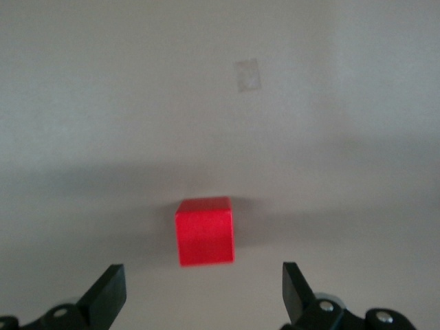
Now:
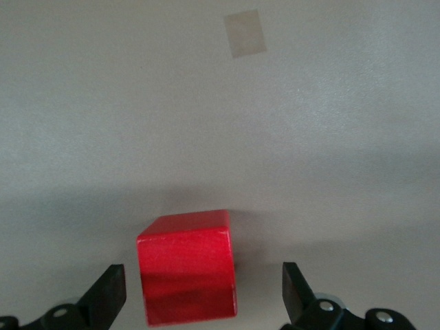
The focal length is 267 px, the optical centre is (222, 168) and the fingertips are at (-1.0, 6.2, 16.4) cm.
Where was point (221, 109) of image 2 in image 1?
[227, 127]
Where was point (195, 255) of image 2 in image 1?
[210, 226]
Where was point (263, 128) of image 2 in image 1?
[257, 142]
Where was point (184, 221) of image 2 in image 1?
[202, 203]
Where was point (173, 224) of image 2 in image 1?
[195, 205]
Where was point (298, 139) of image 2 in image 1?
[281, 150]
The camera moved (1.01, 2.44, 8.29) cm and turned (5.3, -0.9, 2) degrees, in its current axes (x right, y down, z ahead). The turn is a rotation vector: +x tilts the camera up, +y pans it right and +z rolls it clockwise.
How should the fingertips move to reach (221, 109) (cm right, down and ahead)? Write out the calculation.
In image 1: (227, 127)
Lens distortion: small
Without the rotation = (227, 127) rotated by (-5.3, 0.9, -2) degrees = (230, 152)
Disparity in y = 152 − 109 = 43 px
Pixels from centre = 152 − 168 = -16 px
Depth = (focal length × move down − pixels from centre × move ahead) / disparity = (267 × 2.44 − (-16) × 8.29) / 43 = (651.48 − (-132.64)) / 43 = 784.12 / 43 = 18.2 cm
Right of the camera = (x − centre x) × depth / focal length = (221 − 222) × 18.2 / 267 = -0.1 cm
Down from the camera = (y − centre y) × depth / focal length = (109 − 168) × 18.2 / 267 = -4.0 cm
From the fingertips = (right, down, depth) − fingertips = (-0.1, -4.0, 18.2) − (-1.0, 6.2, 16.4) = (0.9, -10.2, 1.8) cm
Between the fingers? no
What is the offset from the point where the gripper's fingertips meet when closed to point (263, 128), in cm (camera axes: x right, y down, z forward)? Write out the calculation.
In image 1: (257, 142)
Lens distortion: small
Without the rotation = (257, 142) rotated by (-5.3, 0.9, -2) degrees = (261, 165)
Disparity in y = 165 − 128 = 37 px
Pixels from centre = 165 − 168 = -3 px
Depth = (focal length × move down − pixels from centre × move ahead) / disparity = (267 × 2.44 − (-3) × 8.29) / 37 = (651.48 − (-24.87)) / 37 = 676.35 / 37 = 18.3 cm
Right of the camera = (x − centre x) × depth / focal length = (263 − 222) × 18.3 / 267 = 2.8 cm
Down from the camera = (y − centre y) × depth / focal length = (128 − 168) × 18.3 / 267 = -2.7 cm
From the fingertips = (right, down, depth) − fingertips = (2.8, -2.7, 18.3) − (-1.0, 6.2, 16.4) = (3.8, -8.9, 1.9) cm
Between the fingers? no
